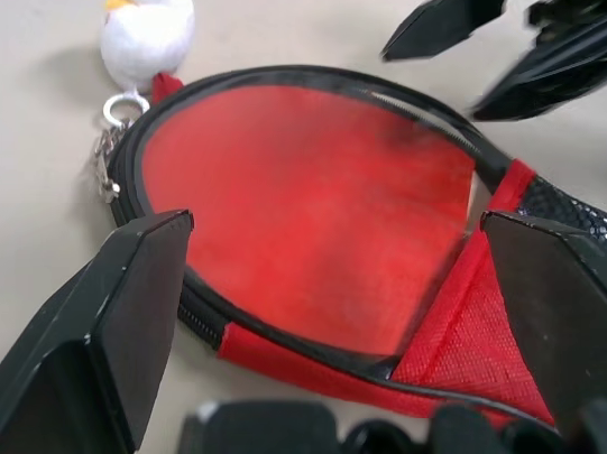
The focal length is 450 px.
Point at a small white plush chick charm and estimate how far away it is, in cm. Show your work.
Pixel: (146, 22)
Edge pixels: (104, 18), (193, 33)
Apparent size = √((193 - 104)² + (33 - 18)²) = 90 px
Physical size ≈ 4.1 cm
Distance from the camera = focal length · physical size / apparent size = 450 · 4.1 / 90 = 20.5 cm
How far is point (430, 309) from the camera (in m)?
0.158
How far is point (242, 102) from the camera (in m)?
0.225
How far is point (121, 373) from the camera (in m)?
0.064
